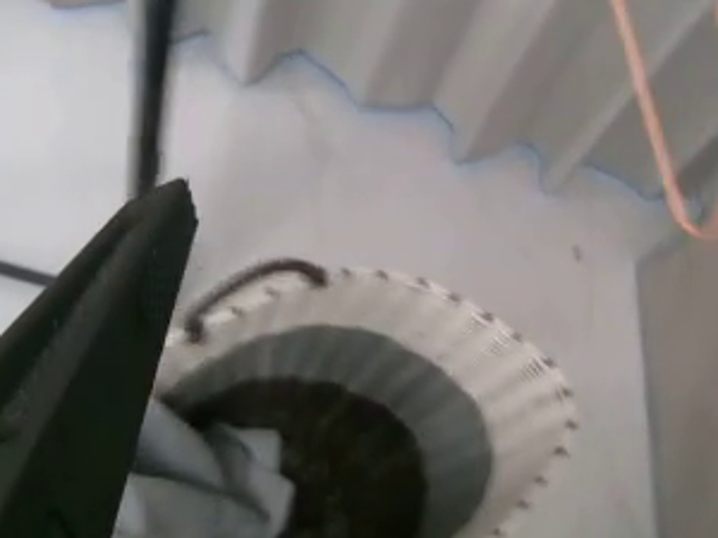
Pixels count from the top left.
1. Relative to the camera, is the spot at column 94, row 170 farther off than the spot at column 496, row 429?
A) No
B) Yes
B
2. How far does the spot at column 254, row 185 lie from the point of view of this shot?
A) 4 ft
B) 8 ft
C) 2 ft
A
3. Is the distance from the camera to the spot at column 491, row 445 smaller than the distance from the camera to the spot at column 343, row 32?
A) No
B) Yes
B
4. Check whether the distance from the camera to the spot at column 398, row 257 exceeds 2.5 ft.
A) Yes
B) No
A
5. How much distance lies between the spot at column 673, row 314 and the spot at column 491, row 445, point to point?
2 ft
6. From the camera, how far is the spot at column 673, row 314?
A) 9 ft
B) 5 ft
B
